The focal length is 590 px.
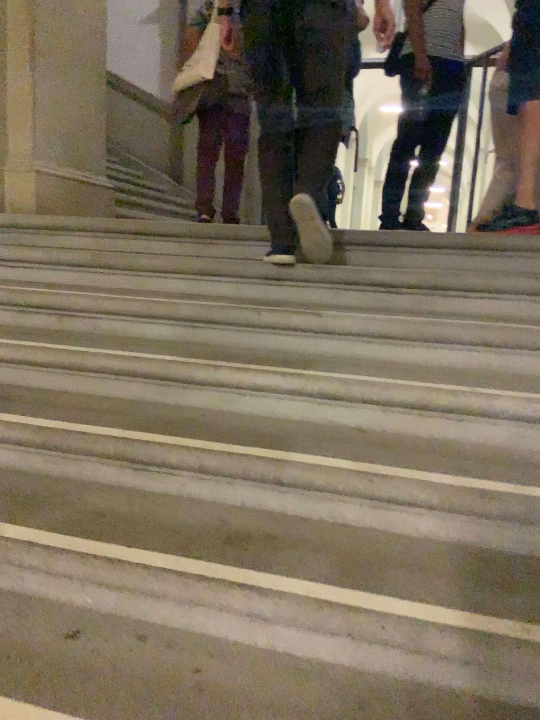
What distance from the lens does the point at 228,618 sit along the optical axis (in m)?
1.28

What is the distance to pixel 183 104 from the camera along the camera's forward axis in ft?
12.7

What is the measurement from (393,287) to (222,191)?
2089mm

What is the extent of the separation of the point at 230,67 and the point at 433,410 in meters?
3.03

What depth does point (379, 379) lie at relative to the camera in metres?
1.77

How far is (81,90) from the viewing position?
3.60 meters

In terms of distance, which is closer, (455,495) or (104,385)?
(455,495)

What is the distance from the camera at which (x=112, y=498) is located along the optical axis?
158 centimetres

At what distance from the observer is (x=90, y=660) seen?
1.18 m

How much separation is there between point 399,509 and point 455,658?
1.21 feet

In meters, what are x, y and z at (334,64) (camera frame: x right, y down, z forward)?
(0.25, -1.07, 2.22)

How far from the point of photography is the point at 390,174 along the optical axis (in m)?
3.50

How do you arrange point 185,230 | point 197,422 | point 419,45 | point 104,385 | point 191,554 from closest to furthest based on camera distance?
point 191,554 → point 197,422 → point 104,385 → point 185,230 → point 419,45

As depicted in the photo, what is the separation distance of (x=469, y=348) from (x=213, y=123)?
9.04 ft

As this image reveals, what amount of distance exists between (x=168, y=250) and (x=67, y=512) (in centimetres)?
152

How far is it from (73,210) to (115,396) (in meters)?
1.95

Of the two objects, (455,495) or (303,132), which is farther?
(303,132)

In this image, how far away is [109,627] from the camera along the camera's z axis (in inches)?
50.3

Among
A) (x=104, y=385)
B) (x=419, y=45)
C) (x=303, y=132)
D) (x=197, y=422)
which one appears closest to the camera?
(x=197, y=422)

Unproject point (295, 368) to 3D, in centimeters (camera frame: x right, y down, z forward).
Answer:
(8, 5, 189)

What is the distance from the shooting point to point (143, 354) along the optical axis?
79.4 inches

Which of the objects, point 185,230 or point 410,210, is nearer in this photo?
point 185,230

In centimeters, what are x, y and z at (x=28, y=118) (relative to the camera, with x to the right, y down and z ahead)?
(-131, -127, 324)
